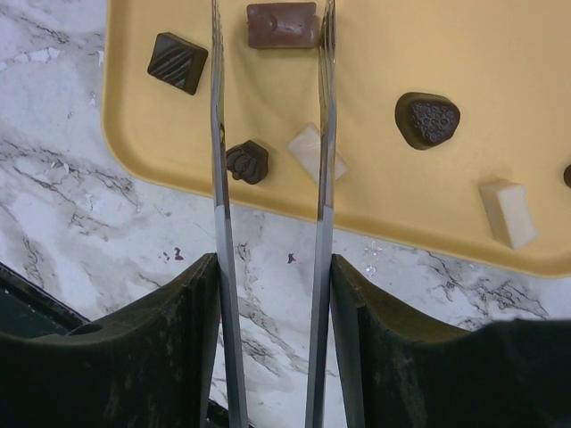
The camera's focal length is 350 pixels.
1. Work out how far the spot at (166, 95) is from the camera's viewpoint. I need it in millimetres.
211 millimetres
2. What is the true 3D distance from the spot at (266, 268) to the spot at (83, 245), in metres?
0.134 metres
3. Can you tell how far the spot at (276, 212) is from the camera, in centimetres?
21.2 centimetres
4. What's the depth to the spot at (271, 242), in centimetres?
23.3 centimetres
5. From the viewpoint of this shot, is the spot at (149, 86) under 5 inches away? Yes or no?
No
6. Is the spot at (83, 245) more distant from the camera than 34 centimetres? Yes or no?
No
